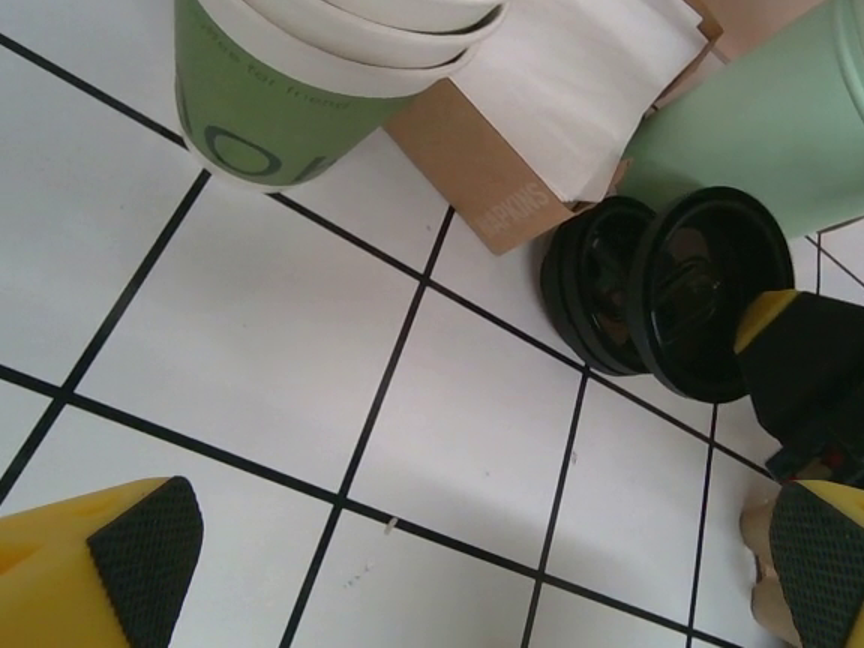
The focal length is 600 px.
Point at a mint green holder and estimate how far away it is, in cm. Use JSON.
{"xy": [821, 123], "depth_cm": 26.2}
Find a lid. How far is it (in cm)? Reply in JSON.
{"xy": [711, 251], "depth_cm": 26.2}
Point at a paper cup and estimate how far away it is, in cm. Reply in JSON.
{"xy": [272, 107], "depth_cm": 17.1}
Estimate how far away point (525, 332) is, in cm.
29.2
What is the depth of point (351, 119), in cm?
17.9
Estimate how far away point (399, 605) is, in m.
0.23
